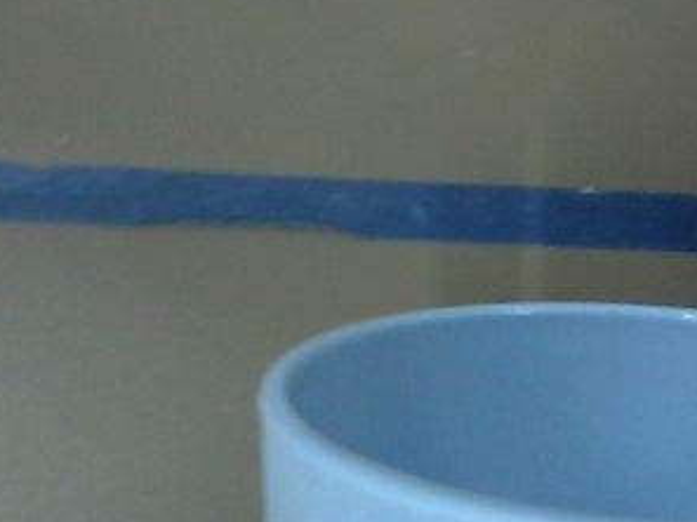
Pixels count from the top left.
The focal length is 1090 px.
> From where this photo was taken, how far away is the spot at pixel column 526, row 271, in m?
0.179 m
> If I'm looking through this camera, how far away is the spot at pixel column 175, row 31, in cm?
18.2 cm
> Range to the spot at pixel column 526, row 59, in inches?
7.0 in
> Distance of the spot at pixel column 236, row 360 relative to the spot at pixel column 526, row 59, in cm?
6.9 cm
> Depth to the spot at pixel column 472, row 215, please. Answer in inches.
7.1 in
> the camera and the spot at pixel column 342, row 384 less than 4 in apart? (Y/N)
N
